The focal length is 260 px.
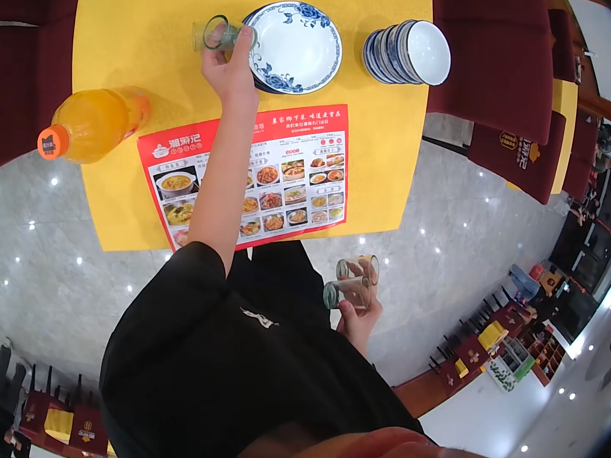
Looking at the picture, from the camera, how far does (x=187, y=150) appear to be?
1.411 feet

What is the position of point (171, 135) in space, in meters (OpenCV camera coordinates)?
(-0.241, -0.170, 0.401)

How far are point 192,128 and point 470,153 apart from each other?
4.226ft

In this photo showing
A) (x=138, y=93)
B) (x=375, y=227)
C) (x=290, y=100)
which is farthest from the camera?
(x=375, y=227)

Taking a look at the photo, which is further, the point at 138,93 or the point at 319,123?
the point at 319,123

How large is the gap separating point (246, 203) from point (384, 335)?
248.1cm

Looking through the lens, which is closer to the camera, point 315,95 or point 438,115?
point 315,95

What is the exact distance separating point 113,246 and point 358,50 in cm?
68.6

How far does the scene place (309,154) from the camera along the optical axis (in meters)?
0.52

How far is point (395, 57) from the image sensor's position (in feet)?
1.11

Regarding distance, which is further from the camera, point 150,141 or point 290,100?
point 290,100

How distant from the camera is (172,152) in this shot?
1.376 feet

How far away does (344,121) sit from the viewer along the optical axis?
0.51m

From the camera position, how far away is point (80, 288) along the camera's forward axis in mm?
1090

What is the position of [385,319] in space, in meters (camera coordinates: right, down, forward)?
(0.786, 0.865, 2.297)

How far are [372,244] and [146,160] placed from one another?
59.85 inches

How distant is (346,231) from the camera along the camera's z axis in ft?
2.16

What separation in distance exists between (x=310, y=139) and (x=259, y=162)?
114 millimetres

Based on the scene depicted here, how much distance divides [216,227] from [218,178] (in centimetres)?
7.2

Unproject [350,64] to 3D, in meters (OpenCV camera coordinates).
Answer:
(0.102, -0.329, 0.441)

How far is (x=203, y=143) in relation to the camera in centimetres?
43.5

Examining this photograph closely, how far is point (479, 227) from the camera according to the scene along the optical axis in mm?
2104

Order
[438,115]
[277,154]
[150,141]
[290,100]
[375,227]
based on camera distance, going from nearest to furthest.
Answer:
[150,141] < [290,100] < [277,154] < [375,227] < [438,115]
